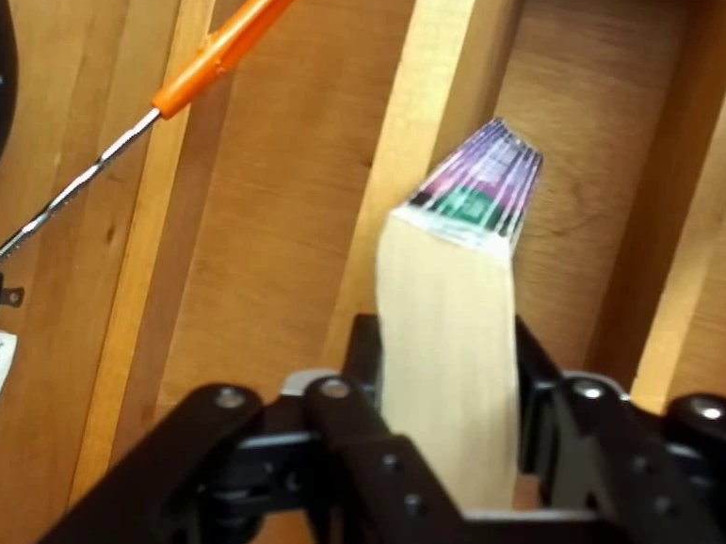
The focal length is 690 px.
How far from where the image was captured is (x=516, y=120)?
34.6 cm

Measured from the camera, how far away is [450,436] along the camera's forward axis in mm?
151

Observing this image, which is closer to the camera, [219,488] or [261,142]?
[219,488]

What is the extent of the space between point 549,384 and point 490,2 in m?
0.150

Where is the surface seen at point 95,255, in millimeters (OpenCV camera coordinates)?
(-130, -8, 327)

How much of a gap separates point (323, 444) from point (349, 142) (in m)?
0.273

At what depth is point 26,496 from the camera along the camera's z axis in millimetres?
326

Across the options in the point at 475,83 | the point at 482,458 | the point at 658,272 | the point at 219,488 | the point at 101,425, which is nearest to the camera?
the point at 219,488

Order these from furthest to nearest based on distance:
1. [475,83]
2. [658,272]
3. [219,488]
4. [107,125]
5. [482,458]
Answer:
[107,125] > [475,83] > [658,272] > [482,458] > [219,488]

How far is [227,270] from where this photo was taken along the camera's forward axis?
0.377 metres

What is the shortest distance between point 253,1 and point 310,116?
0.102m

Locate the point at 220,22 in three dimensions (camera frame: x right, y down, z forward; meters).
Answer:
(-0.071, -0.124, 0.340)

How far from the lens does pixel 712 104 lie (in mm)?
217

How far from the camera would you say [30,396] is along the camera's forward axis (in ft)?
1.013

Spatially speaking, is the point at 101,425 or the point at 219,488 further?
the point at 101,425

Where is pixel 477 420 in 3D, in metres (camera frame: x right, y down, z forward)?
(0.025, 0.032, 0.152)

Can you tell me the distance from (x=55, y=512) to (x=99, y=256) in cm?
14.2

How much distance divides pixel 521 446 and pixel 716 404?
0.141ft

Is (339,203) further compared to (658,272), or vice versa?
(339,203)

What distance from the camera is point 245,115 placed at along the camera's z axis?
372 mm

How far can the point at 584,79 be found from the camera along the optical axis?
13.39 inches

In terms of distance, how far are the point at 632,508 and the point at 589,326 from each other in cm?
26.1

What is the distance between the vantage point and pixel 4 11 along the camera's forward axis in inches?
8.24
